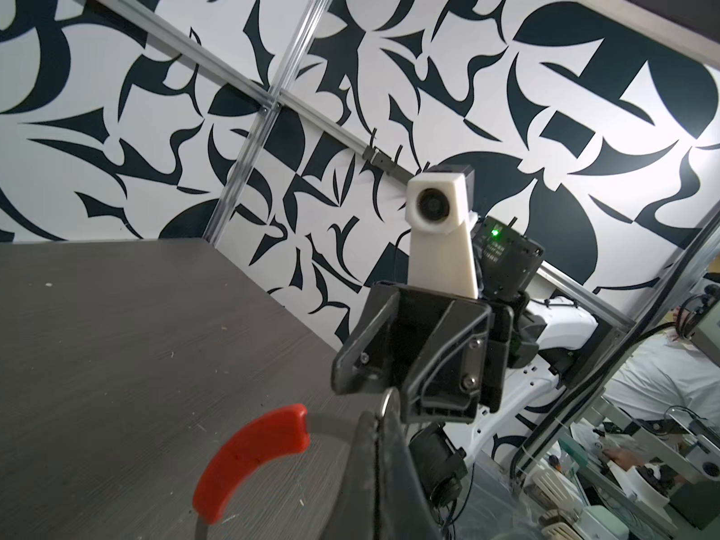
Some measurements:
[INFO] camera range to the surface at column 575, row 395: 0.65 metres.
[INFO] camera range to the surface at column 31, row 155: 0.52 metres.
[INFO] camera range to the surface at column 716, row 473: 0.55 metres.
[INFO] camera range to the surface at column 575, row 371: 0.43 metres.
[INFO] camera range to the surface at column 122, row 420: 0.40 metres.
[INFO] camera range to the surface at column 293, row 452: 0.13 metres.
